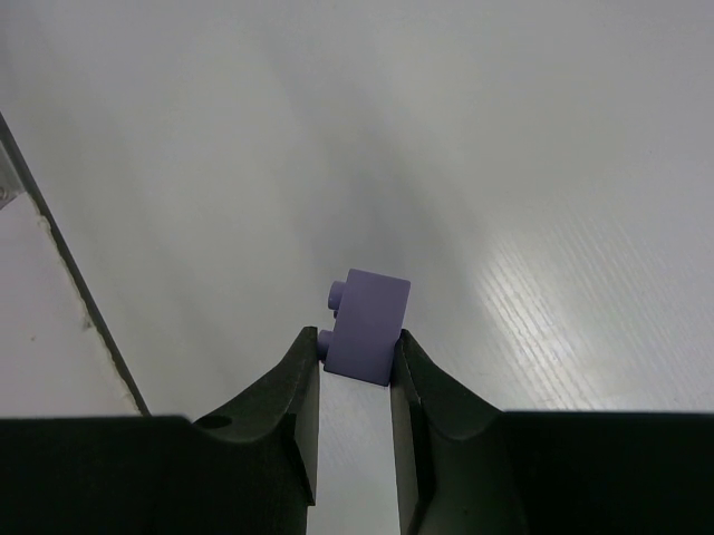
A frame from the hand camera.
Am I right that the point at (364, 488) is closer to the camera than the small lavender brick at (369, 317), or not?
no
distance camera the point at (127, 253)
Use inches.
13.5
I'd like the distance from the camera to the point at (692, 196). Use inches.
10.3
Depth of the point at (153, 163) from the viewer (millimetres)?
337
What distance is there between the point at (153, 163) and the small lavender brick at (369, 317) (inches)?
11.0
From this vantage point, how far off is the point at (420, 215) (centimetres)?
29.5
